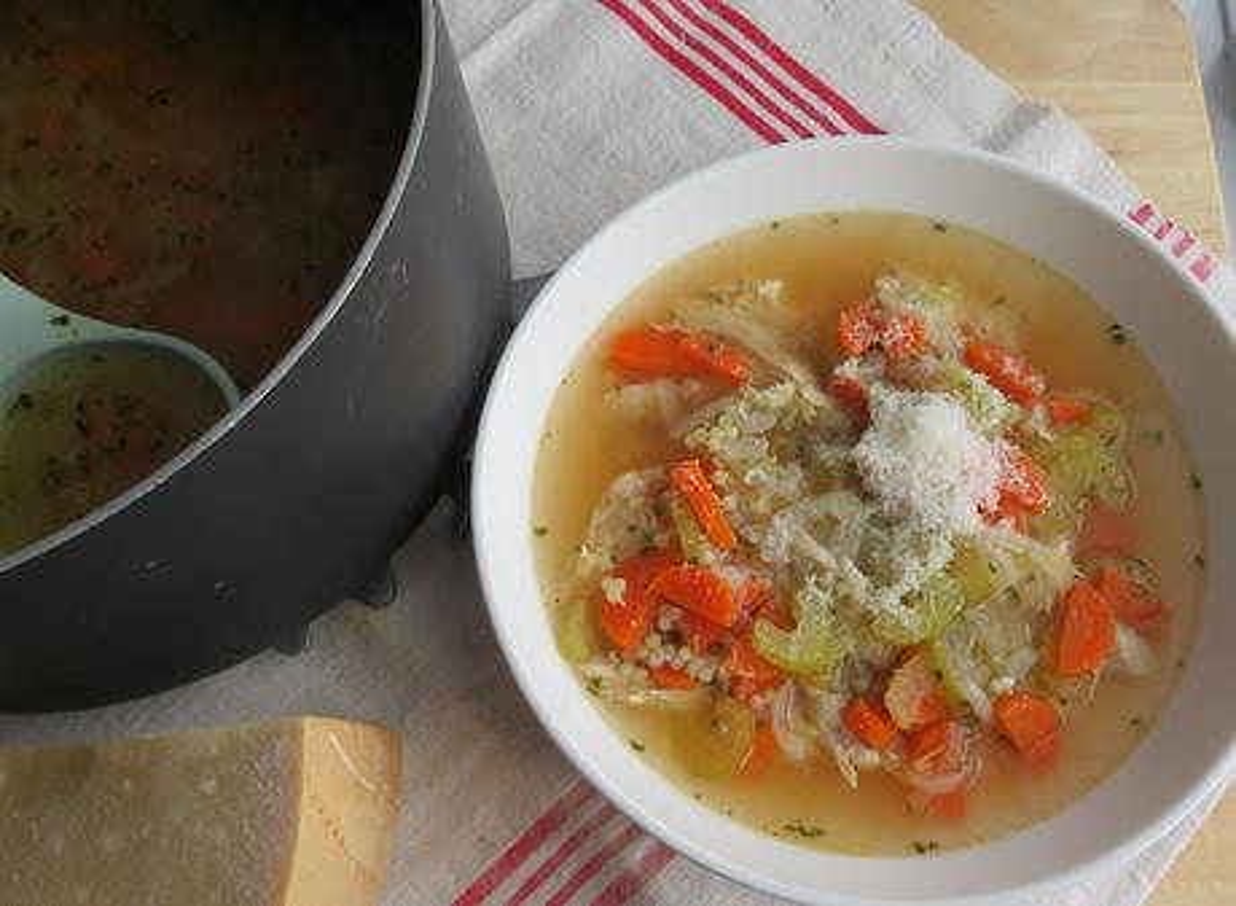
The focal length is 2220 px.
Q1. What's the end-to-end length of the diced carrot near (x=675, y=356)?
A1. about 1.3 inches

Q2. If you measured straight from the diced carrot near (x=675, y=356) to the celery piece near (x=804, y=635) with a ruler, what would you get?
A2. about 3.3 inches

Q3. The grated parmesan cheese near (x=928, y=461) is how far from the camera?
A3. about 19.2 inches

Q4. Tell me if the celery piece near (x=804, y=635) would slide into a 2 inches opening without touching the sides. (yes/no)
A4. yes

